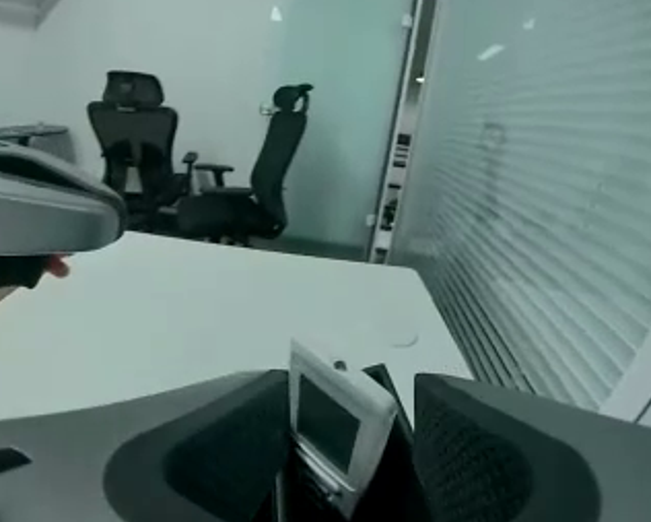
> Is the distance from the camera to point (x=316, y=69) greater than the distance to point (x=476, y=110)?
Yes.
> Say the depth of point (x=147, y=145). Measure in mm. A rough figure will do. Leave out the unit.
1624
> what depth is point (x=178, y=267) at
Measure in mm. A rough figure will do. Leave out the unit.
495
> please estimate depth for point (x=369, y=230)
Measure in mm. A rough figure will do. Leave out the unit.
2293
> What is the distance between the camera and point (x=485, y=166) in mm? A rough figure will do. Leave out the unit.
546
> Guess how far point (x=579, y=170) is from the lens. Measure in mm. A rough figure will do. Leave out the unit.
290
